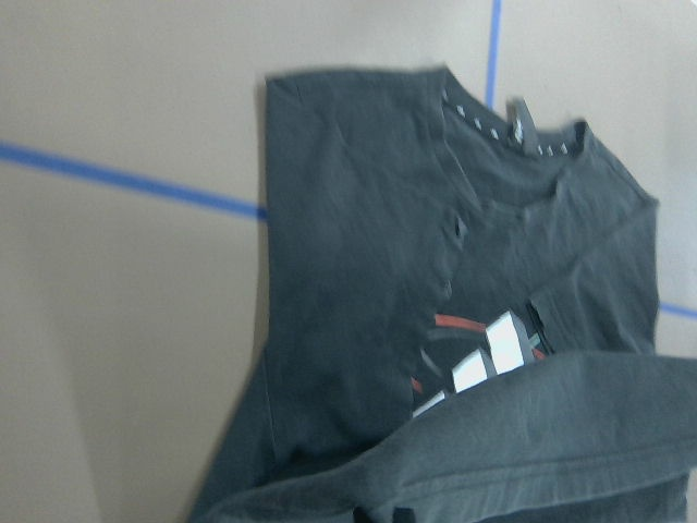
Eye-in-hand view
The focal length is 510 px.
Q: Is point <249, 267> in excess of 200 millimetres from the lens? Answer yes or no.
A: Yes
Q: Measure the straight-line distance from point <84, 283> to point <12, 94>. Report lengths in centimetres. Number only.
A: 11.2
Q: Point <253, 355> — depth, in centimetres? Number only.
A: 33.7
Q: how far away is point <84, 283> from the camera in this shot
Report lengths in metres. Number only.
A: 0.292
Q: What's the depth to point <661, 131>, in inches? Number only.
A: 23.5
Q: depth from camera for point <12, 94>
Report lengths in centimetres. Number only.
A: 28.0
